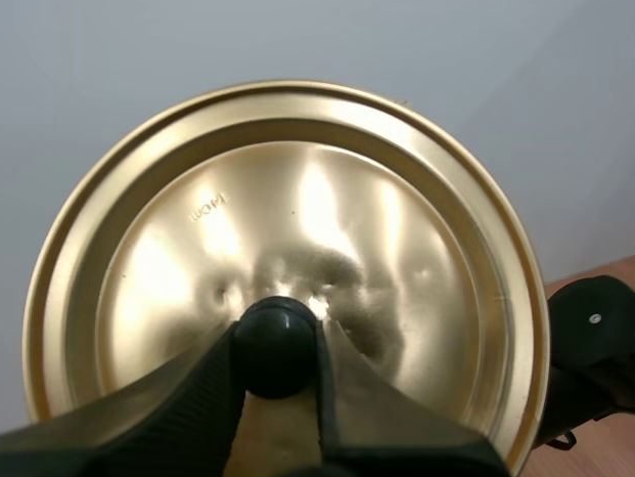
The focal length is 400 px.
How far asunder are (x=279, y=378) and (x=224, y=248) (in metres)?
0.053

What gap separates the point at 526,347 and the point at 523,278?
0.022m

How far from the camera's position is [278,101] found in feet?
0.464

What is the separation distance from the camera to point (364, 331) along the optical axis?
141mm

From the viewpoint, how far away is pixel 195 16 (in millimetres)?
319

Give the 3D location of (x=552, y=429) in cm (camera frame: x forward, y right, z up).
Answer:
(23.3, 14.0, -11.4)

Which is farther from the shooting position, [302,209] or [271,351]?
[302,209]

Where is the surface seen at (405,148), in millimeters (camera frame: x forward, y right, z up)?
(137, 30, 31)

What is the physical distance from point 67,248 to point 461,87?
41.4 centimetres

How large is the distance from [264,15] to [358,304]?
0.291 m

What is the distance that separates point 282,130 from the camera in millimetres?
145

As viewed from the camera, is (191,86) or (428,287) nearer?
(428,287)

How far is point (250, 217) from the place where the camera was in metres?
0.147

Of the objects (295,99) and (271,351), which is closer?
(271,351)

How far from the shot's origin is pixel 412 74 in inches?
15.86

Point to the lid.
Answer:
[397, 250]

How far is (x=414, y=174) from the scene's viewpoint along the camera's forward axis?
0.463ft

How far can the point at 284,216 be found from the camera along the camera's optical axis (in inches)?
5.76
